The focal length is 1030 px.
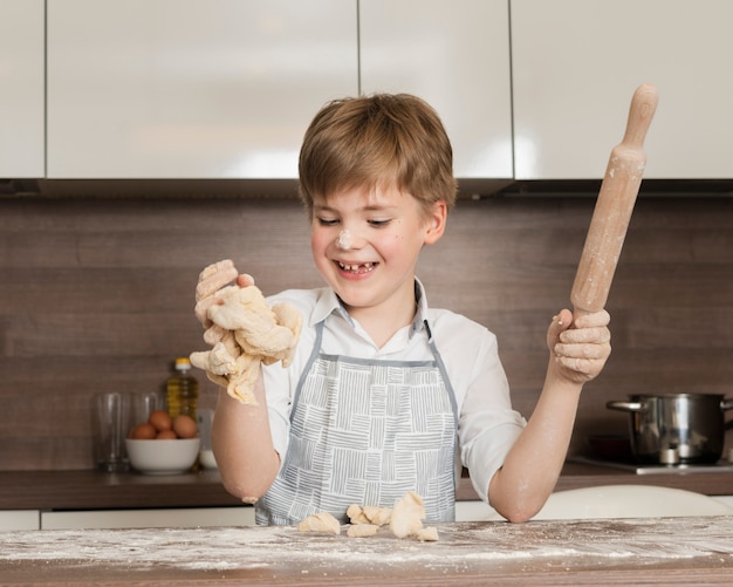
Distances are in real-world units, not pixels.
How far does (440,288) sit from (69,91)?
921 millimetres

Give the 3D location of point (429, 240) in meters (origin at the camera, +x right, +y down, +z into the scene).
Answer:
(0.08, -0.07, 1.32)

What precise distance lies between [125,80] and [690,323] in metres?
1.40

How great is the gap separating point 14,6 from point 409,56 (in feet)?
2.58

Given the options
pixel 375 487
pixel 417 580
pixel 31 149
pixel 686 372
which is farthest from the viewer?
pixel 686 372

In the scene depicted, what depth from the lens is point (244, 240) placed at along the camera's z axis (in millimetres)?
2357

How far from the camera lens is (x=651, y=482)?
193 cm

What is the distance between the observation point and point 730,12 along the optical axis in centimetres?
217

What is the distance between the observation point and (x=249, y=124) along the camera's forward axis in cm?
207

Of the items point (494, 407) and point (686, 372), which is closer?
point (494, 407)

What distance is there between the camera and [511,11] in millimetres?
2117

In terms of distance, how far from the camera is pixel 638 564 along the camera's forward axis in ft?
2.52

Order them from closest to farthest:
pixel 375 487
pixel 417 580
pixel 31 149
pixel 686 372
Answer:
pixel 417 580 → pixel 375 487 → pixel 31 149 → pixel 686 372

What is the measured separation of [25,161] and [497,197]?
104 cm

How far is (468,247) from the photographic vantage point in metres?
2.40

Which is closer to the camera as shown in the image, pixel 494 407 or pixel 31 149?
pixel 494 407

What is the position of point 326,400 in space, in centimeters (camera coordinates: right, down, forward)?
(-5, 14, 131)

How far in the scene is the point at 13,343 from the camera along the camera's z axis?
2.32 metres

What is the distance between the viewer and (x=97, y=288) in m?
2.34

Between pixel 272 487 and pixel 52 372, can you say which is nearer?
pixel 272 487

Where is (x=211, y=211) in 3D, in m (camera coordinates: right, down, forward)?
(-0.35, -0.19, 2.36)

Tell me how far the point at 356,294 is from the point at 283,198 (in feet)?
3.83

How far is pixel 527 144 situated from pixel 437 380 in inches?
35.5
